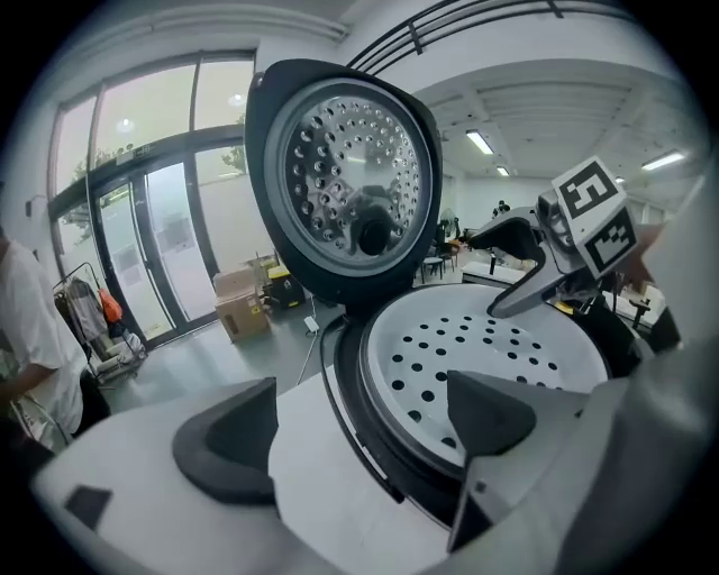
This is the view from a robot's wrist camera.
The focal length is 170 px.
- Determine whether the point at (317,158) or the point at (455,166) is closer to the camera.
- The point at (317,158)
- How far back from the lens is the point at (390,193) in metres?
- 0.20 meters
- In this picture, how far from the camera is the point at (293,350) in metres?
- 1.47 meters
